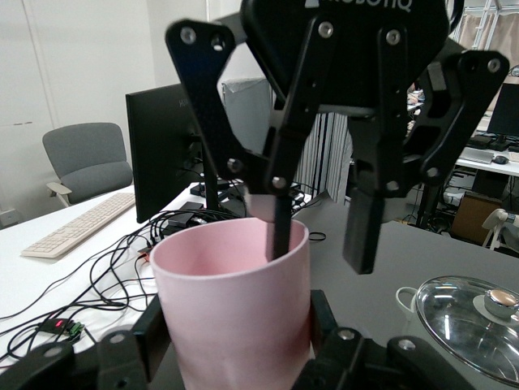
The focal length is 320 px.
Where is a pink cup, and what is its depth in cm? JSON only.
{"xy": [237, 308], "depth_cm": 11.1}
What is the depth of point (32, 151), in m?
1.97
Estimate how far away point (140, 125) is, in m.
0.71
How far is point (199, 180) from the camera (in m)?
1.11
